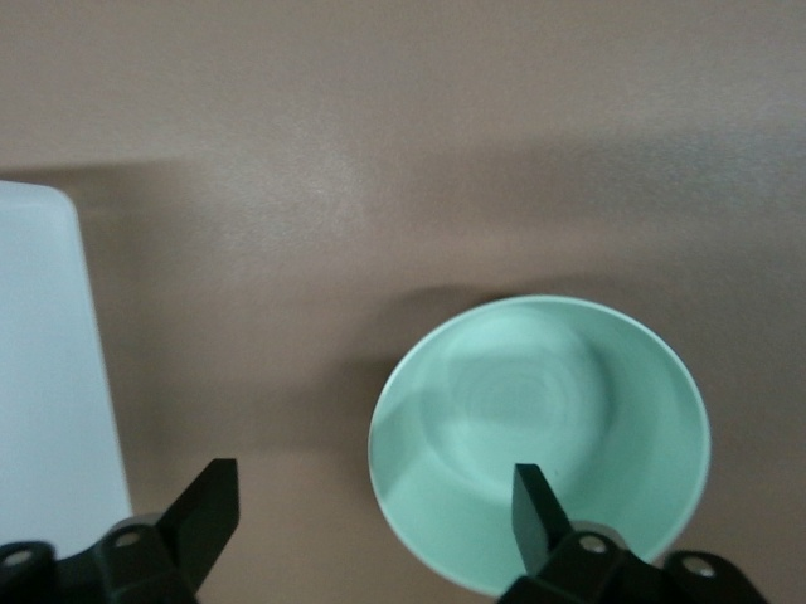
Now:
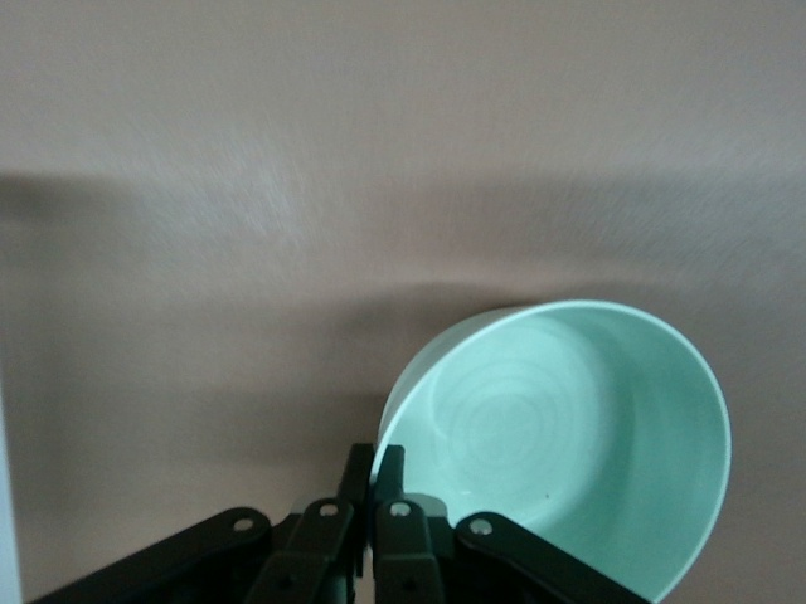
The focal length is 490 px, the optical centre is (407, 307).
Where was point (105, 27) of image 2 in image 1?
[168, 18]
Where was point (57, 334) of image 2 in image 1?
[147, 307]
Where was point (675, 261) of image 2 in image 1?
[724, 189]
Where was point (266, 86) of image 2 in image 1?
[319, 57]
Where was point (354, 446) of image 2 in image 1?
on the gripper
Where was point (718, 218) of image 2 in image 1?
[767, 143]
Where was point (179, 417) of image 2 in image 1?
[261, 375]
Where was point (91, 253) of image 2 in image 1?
[171, 230]
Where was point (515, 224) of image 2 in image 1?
[564, 167]
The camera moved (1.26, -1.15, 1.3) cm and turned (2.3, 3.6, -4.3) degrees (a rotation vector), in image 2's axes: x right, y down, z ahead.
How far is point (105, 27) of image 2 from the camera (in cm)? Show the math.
In image 1: (168, 18)
Lens distortion: small
With the camera's turn undone = (168, 18) rotated by (-2.3, -3.6, 4.3) degrees = (157, 17)
Disparity in x = 157 − 105 = 52 px
Pixels from centre = 157 − 407 = -250 px
Depth = (focal length × move right − pixels from centre × move ahead) ÷ disparity = (490 × 1.26 − (-250) × 1.3) ÷ 52 = (617.4 − (-325)) ÷ 52 = 942.4 ÷ 52 = 18.1 cm
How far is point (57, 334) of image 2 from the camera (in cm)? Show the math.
In image 1: (147, 307)
Lens distortion: small
With the camera's turn undone = (147, 307) rotated by (-2.3, -3.6, 4.3) degrees = (106, 306)
Disparity in x = 106 − 57 = 49 px
Pixels from centre = 106 − 407 = -301 px
Depth = (focal length × move right − pixels from centre × move ahead) ÷ disparity = (490 × 1.26 − (-301) × 1.3) ÷ 49 = (617.4 − (-391.3)) ÷ 49 = 1008.7 ÷ 49 = 20.6 cm
